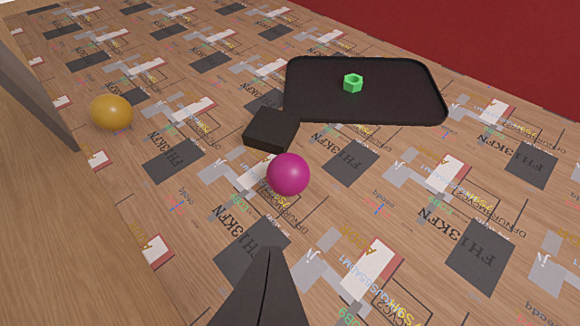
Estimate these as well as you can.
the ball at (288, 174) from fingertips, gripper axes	1.2 cm to the right, 1.3 cm up, 14.0 cm forward.
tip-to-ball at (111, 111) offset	25.1 cm to the left, 8.3 cm up, 23.8 cm forward.
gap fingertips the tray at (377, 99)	37.8 cm.
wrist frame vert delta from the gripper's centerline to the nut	12.7 cm up.
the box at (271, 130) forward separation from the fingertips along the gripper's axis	23.1 cm.
